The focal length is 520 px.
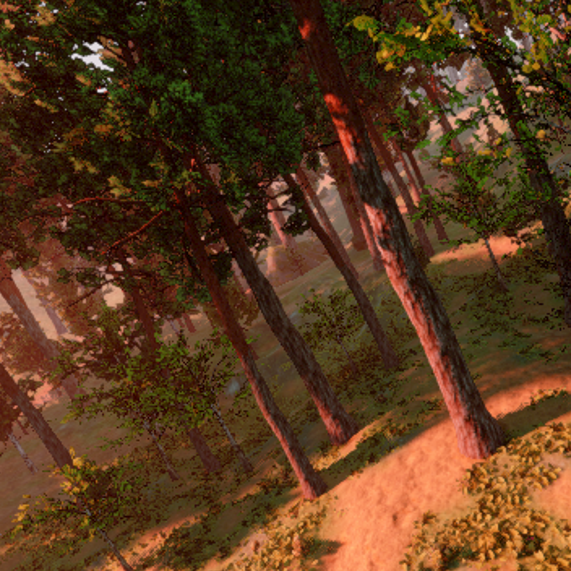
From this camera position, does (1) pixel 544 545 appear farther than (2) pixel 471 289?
No

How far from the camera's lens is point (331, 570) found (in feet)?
51.6

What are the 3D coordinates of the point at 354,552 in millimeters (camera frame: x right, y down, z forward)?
(2202, 8460, 15564)

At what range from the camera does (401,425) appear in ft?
65.6

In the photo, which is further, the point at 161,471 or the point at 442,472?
the point at 161,471

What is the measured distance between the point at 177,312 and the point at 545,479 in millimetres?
22957

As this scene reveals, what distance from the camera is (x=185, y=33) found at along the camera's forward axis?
1530 cm

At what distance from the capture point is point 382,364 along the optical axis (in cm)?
2824

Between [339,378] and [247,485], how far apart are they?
9.88 metres

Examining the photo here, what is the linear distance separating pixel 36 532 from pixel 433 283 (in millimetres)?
27329

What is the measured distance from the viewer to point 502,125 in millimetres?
70867

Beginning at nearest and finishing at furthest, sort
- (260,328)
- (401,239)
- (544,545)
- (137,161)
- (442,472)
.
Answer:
(544,545) → (401,239) → (442,472) → (137,161) → (260,328)

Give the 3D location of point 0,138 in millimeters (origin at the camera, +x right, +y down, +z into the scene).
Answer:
(-22389, -11539, 48659)

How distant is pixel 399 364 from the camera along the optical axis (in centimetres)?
2602

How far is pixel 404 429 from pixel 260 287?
8.02 metres

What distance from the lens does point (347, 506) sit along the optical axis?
17.8 meters

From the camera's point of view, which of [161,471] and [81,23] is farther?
[161,471]

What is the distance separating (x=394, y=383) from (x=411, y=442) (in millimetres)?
5090

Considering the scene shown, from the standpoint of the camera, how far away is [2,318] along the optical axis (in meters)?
59.8

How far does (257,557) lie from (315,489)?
3.14 m

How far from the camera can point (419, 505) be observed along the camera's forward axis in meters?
15.6

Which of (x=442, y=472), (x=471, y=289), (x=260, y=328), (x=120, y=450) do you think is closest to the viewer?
(x=442, y=472)

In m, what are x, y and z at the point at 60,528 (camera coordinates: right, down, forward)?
(-11.78, 13.24, 29.56)
